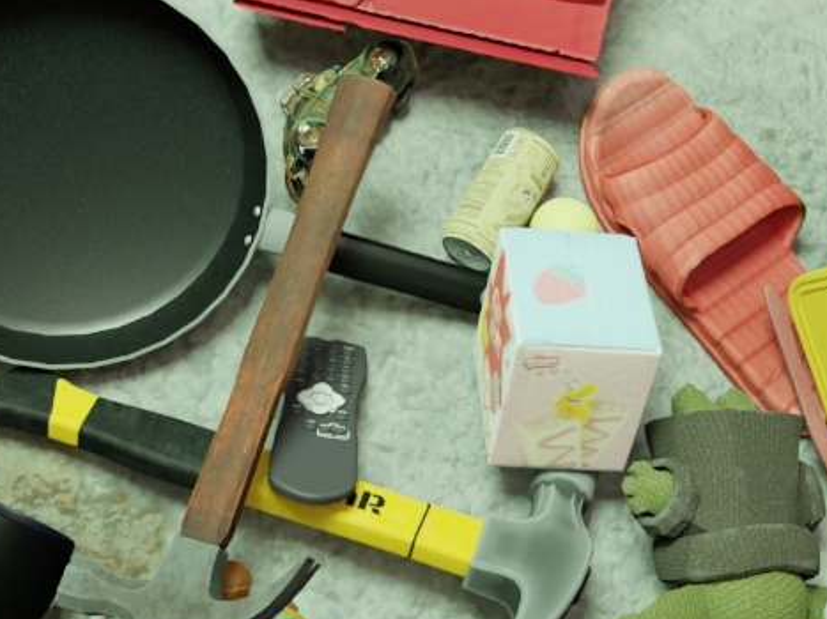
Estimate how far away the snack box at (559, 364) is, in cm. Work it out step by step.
Edges: (565, 231), (565, 470)
Physical span ≈ 12.8 cm
Span in pixels = 470 − 231 = 239 px
Focal length ≈ 1620 px
Distance from the camera = focal length × physical span / span in pixels = 1620 × 12.8 / 239 = 86.8 cm
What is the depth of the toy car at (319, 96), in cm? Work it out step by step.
Edges: (284, 166), (415, 50)
Physical span ≈ 10.0 cm
Span in pixels = √((415 − 284)² + (166 − 50)²) = 175 px
Distance from the camera = focal length × physical span / span in pixels = 1620 × 10.0 / 175 = 92.6 cm
